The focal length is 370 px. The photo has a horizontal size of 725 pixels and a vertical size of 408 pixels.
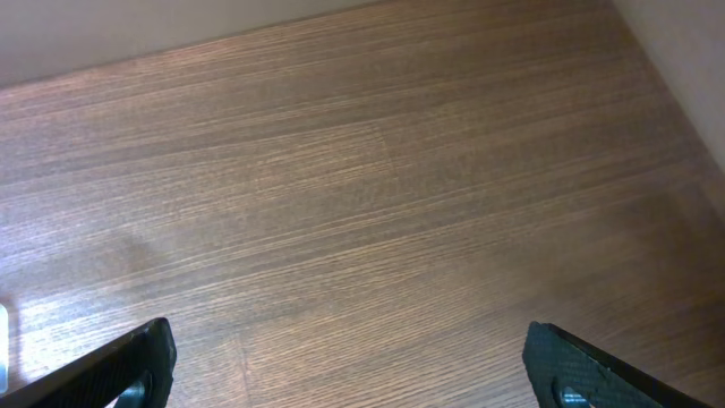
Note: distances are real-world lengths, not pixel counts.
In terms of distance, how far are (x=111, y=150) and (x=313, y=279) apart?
22.2 cm

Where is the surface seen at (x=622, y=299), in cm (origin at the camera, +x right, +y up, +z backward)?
(23.3, -8.6, -32.2)

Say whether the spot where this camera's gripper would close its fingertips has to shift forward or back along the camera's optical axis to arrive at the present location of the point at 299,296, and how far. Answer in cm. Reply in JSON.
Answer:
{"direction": "forward", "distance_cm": 21.2}

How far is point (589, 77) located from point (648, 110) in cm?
6.9

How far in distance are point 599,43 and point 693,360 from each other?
0.330m

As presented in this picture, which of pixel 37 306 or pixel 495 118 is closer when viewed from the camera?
pixel 37 306

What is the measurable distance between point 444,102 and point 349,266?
0.630 ft

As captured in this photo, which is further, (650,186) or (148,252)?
(650,186)

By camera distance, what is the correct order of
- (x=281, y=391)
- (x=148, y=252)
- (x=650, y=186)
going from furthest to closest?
(x=650, y=186) → (x=148, y=252) → (x=281, y=391)

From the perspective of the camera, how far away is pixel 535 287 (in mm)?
321

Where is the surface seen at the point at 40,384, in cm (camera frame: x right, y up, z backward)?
(-5.3, -3.0, -6.0)

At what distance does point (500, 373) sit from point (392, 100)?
26.6cm

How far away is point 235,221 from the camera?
32.3cm

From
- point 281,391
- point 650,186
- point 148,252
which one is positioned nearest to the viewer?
point 281,391

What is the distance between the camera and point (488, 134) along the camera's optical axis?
1.197 ft

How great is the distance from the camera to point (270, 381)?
0.286 meters

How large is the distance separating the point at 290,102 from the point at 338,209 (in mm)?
119

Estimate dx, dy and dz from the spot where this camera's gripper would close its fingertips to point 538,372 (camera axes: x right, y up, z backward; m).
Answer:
(0.044, -0.007, 0.005)

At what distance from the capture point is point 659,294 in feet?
1.069

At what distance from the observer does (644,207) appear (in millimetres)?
351

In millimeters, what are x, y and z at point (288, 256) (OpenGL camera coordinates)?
(-61, -47, -316)

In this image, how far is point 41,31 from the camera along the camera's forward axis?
313 millimetres

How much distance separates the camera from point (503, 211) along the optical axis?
34.1 centimetres

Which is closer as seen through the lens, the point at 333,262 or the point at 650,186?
the point at 333,262

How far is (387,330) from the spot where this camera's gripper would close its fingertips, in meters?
0.221

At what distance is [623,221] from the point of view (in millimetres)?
345

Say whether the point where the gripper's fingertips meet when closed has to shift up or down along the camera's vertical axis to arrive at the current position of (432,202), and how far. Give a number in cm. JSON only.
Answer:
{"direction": "up", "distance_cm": 3.5}
